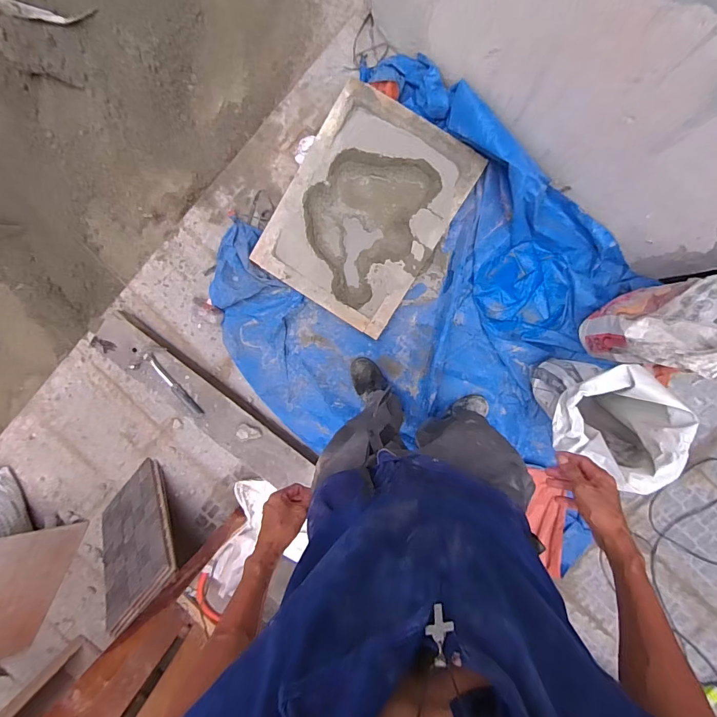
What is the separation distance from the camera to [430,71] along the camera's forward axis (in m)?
1.179

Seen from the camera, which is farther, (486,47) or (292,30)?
(292,30)

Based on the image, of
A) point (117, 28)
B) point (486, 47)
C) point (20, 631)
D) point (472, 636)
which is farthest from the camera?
point (20, 631)

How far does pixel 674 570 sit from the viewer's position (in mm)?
1336

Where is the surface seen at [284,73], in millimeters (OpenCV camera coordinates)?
(-245, -950, 1346)

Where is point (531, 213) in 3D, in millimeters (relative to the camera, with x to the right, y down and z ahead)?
(503, -424, 1177)

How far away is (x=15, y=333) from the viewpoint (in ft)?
5.011

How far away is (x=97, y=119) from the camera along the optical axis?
4.374 feet

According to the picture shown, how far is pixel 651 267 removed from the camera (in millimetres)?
1178

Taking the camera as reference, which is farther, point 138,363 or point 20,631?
point 20,631

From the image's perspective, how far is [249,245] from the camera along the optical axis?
4.344ft

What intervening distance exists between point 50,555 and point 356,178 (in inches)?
66.03

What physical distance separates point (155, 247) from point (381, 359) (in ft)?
2.935

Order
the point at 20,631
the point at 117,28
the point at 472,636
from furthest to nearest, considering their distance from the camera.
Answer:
the point at 20,631 > the point at 117,28 > the point at 472,636

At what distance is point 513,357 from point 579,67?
0.759m

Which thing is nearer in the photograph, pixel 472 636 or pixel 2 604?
pixel 472 636

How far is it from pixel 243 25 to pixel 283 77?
8.47 inches

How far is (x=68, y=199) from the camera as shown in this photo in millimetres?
1403

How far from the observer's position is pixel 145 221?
4.683ft

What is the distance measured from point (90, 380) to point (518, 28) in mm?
1636

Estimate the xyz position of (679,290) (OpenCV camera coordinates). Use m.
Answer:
(0.793, -0.168, 0.997)

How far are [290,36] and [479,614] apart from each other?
166.4cm

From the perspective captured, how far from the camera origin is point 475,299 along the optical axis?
4.340ft
